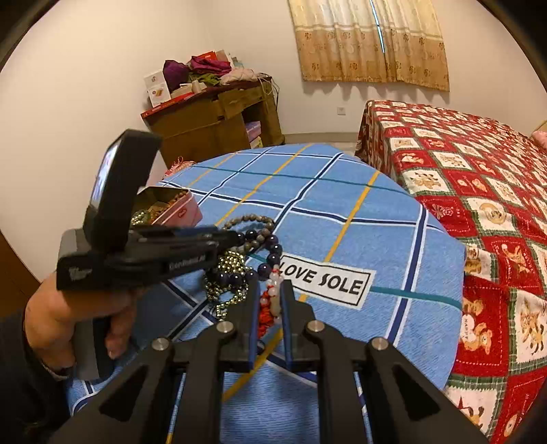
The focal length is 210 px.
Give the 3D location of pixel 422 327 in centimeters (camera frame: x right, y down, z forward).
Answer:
(10.4, 6.3, 10.1)

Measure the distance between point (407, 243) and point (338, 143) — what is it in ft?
6.91

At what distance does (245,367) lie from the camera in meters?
0.06

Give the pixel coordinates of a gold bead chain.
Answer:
(232, 263)

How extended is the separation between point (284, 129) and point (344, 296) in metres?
2.29

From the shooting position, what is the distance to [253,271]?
0.19 m

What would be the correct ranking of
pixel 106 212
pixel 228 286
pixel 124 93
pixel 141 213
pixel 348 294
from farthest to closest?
1. pixel 124 93
2. pixel 141 213
3. pixel 228 286
4. pixel 348 294
5. pixel 106 212

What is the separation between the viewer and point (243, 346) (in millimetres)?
69

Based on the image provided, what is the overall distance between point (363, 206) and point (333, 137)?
209.0 cm

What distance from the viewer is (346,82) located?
1510 mm

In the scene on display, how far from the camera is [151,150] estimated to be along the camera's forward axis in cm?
11.0

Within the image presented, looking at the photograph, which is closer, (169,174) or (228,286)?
(228,286)

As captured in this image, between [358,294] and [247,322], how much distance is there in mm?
104

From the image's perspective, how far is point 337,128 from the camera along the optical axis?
190.6cm

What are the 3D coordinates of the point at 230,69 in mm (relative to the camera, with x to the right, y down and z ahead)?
(-287, -1290, 1264)

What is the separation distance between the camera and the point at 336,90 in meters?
1.61

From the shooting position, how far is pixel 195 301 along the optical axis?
7.46 inches

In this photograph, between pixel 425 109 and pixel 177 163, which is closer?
pixel 425 109
